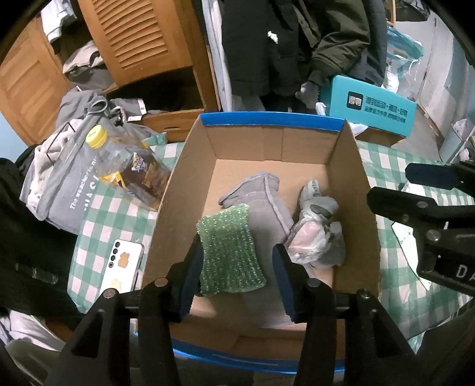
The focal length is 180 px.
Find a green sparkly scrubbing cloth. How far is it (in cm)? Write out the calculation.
Position in the image: (231, 268)
Opposite edges: (217, 212), (235, 292)
Size in pixels = √((235 − 217)² + (292 − 212)²) = 82 px
Actual size ≈ 10.0 cm
Depth = focal length × actual size / size in pixels = 180 × 10.0 / 82 = 22.0 cm
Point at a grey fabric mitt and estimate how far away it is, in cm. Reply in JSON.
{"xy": [271, 221], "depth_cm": 22.5}
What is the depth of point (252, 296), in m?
0.20
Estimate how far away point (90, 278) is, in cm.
26.2
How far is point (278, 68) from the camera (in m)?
0.42
